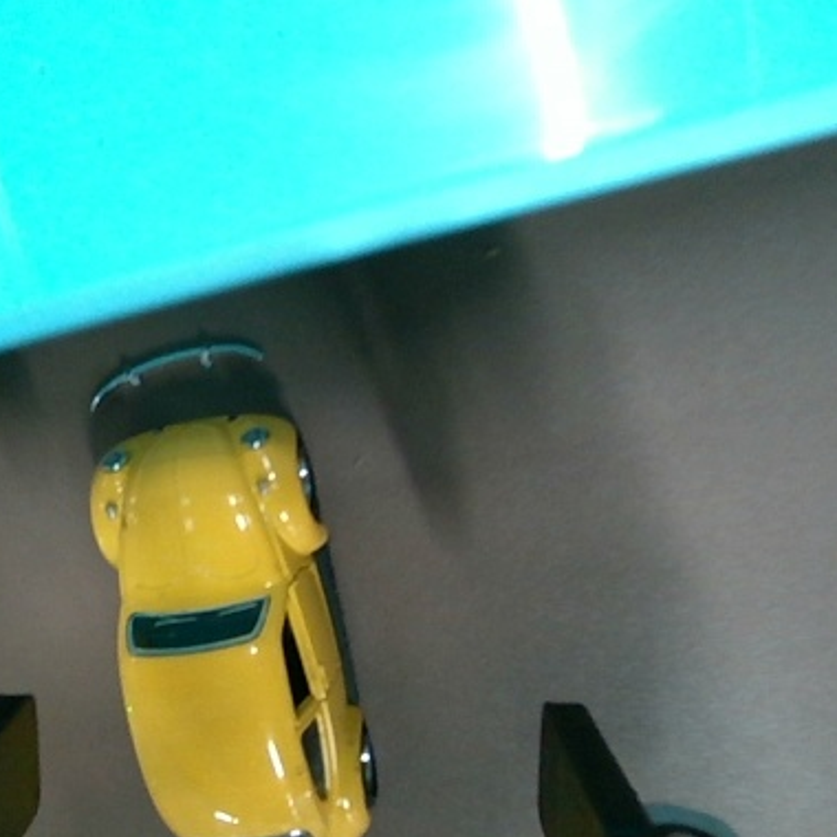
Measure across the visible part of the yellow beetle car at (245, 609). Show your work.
Actual size ≈ 4.9 cm
Edges: (119, 636), (335, 590)
Size in the image = √((335 - 119)² + (636 - 590)²) = 221 px
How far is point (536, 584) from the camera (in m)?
0.196
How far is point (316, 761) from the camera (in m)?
0.183
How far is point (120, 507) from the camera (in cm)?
18.5
